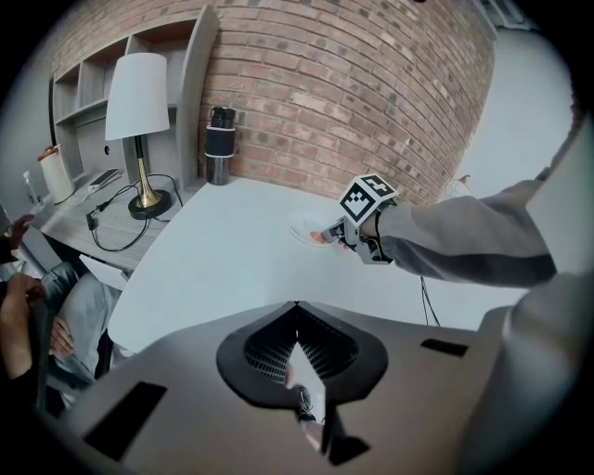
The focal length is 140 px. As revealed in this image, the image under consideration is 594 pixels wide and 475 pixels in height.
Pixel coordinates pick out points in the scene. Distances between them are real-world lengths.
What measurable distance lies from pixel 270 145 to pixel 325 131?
0.21 meters

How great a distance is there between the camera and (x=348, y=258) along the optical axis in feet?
1.16

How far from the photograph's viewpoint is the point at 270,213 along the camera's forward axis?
1.320 ft

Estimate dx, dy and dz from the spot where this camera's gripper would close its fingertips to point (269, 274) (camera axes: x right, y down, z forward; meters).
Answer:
(-0.055, 0.022, 0.148)

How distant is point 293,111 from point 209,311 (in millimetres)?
594

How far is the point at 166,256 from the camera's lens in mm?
208

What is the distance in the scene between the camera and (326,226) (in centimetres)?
42.6

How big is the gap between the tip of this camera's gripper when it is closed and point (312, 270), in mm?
188

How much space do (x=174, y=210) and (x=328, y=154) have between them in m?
0.56

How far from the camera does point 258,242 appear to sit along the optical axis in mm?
308

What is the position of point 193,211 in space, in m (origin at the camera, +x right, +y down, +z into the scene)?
(-0.261, -0.061, 0.315)

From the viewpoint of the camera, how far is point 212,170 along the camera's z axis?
15.54 inches

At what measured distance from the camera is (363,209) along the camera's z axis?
210 mm

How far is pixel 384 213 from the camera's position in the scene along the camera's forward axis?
20.5cm

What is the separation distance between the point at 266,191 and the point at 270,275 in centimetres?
34.3

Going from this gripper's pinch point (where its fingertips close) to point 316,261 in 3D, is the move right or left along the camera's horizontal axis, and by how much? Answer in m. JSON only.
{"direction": "right", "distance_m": 0.044}

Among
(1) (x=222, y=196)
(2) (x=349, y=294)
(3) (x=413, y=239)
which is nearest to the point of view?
(3) (x=413, y=239)

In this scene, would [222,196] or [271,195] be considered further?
[271,195]

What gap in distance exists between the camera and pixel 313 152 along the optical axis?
493 mm

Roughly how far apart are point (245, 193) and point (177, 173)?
0.795 ft

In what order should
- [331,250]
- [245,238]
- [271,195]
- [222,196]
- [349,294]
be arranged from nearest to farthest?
[349,294] < [245,238] < [331,250] < [222,196] < [271,195]

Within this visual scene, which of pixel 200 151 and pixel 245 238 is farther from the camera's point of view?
pixel 200 151

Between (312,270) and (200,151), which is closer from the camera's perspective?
(312,270)

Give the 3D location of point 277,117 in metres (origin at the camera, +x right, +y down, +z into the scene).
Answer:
(-0.056, -0.406, 0.399)

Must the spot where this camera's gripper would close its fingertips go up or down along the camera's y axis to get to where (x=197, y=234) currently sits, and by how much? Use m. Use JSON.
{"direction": "up", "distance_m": 0.054}

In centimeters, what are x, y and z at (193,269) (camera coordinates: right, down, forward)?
(-17.9, 6.2, 21.4)
